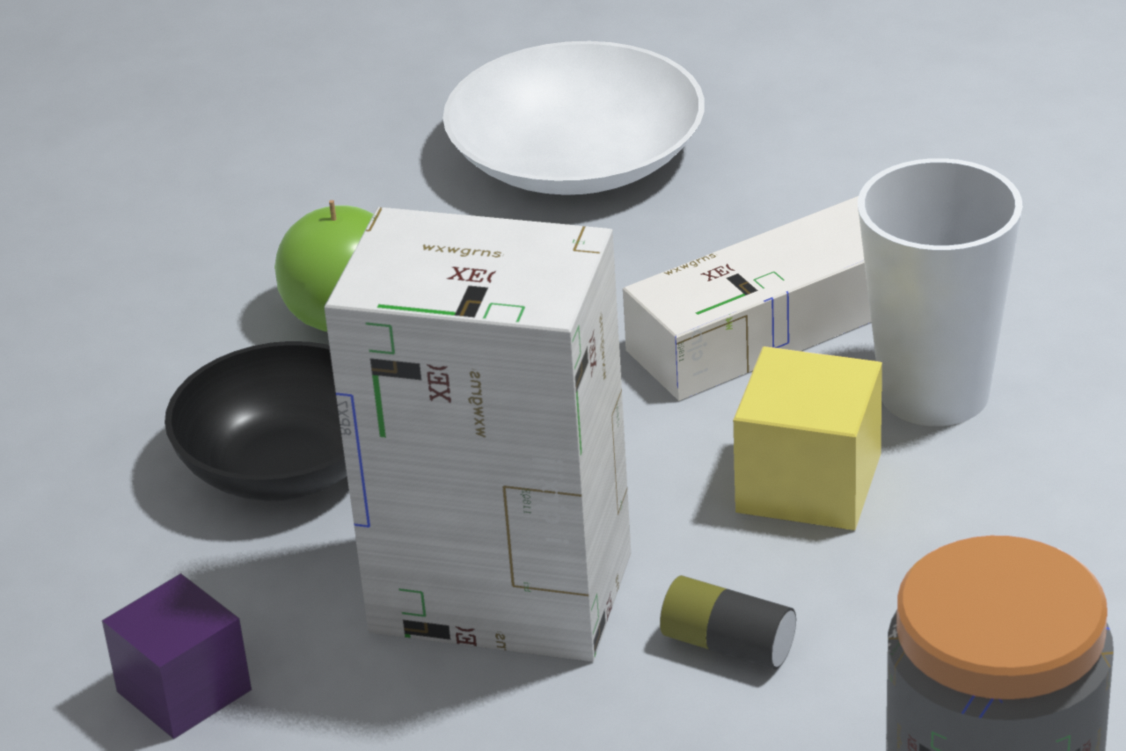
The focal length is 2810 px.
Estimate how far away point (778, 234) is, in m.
1.322
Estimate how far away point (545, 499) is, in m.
1.102
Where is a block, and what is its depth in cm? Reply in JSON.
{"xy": [177, 655], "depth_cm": 111.0}
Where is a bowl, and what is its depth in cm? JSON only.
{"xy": [261, 422], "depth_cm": 128.4}
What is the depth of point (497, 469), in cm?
109.9
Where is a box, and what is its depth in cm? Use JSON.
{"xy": [749, 302], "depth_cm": 128.0}
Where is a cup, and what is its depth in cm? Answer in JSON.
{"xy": [938, 286], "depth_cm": 120.3}
